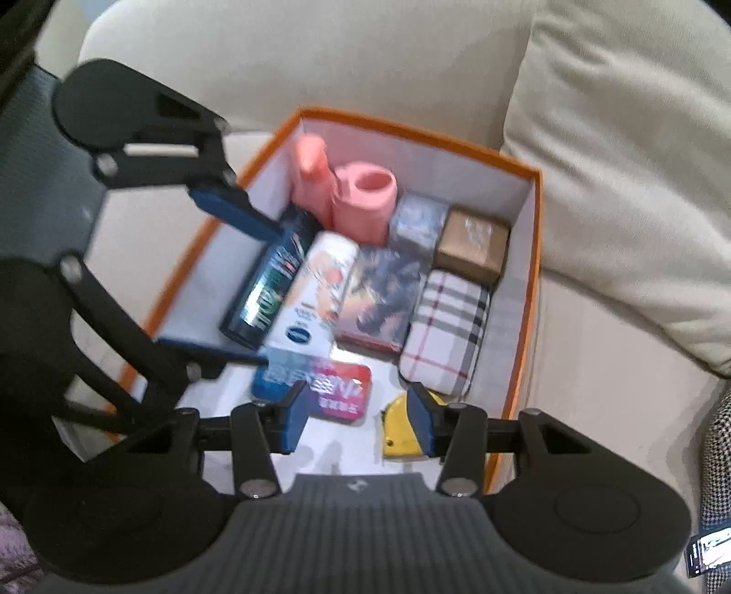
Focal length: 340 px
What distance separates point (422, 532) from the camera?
4.3 cm
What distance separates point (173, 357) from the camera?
11.0 cm
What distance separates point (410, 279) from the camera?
27.5 cm
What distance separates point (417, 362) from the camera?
24.9 cm
